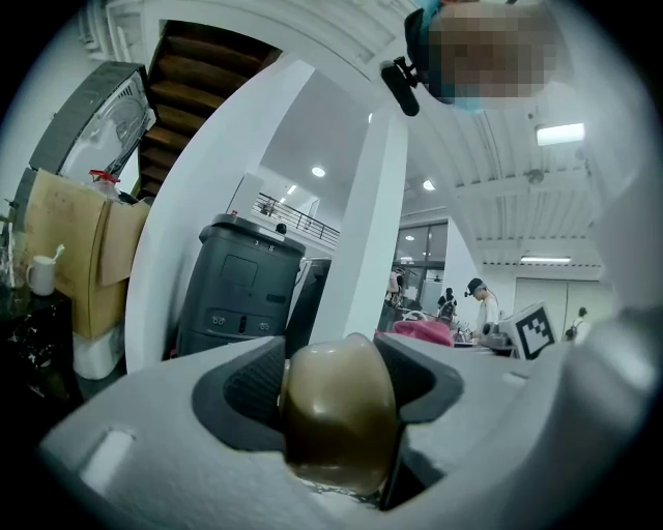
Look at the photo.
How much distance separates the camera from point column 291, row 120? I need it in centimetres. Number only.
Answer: 311
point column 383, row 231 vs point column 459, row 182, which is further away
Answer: point column 459, row 182
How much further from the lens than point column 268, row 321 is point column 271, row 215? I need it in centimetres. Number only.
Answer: 484
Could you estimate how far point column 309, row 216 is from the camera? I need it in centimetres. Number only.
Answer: 626
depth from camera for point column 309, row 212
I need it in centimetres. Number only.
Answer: 628
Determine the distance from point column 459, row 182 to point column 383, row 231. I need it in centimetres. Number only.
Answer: 198
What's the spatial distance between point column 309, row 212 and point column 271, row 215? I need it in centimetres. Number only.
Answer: 153
